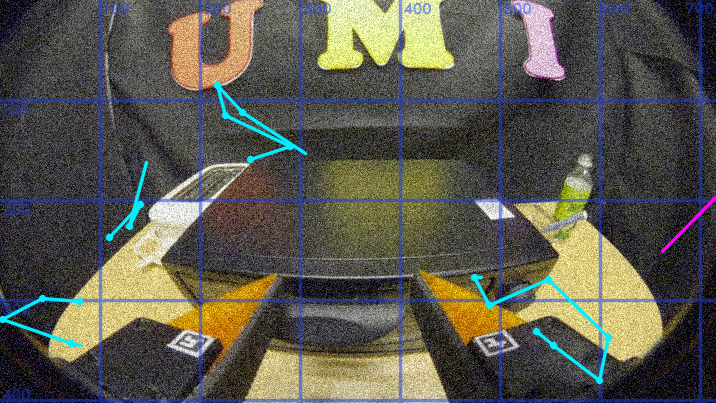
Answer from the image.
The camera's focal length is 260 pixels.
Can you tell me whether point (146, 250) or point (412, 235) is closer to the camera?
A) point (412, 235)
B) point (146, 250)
A)
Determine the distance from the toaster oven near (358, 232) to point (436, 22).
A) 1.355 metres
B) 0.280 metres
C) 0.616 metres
C)
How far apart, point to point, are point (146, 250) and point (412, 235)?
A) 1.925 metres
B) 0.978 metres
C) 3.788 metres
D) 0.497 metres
D)
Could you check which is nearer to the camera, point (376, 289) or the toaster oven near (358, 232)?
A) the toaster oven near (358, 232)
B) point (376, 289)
B)
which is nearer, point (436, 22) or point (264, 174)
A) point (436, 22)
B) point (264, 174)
B)
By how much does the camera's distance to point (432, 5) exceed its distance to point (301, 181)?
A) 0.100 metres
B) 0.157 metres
B)
